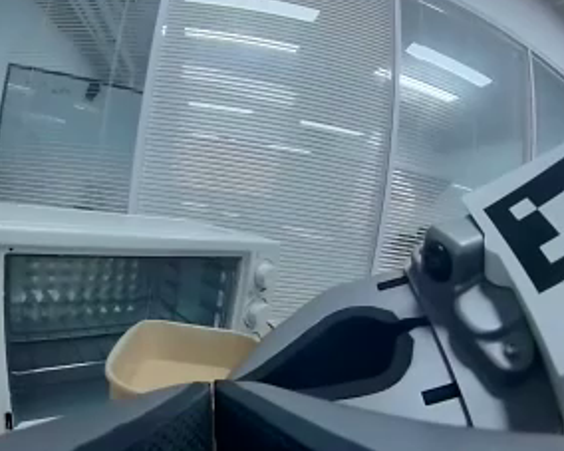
**Say which is more distant from the camera: the spot at pixel (330, 221) or the container near (169, 354).**
the spot at pixel (330, 221)

**Say which is more distant from the camera: the spot at pixel (374, 165) or the spot at pixel (159, 62).**
the spot at pixel (374, 165)

**Say which is more distant from the camera: the spot at pixel (110, 24) or the spot at pixel (58, 358).**
the spot at pixel (110, 24)

**Say which is more distant from the camera: the spot at pixel (175, 235) or the spot at pixel (94, 104).**
the spot at pixel (94, 104)

